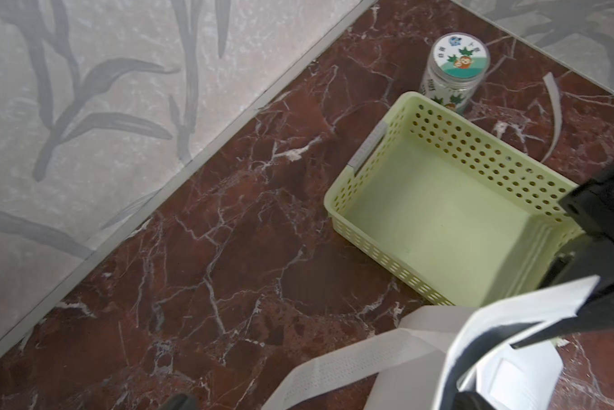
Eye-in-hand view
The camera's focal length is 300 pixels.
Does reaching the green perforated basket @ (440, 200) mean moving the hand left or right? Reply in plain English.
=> Compared with the jaws, the green perforated basket is off to the right.
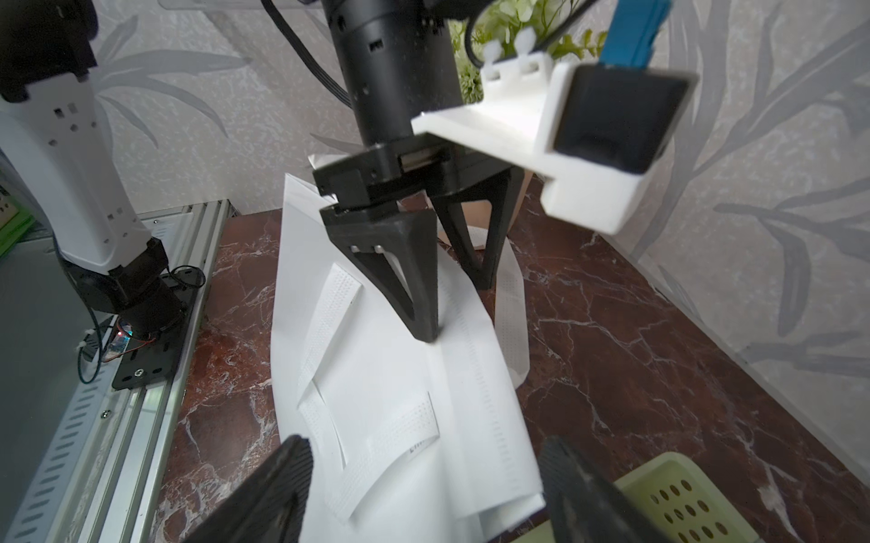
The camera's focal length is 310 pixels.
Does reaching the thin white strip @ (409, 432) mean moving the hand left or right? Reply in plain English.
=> Compared with the jaws, the thin white strip @ (409, 432) is off to the left.
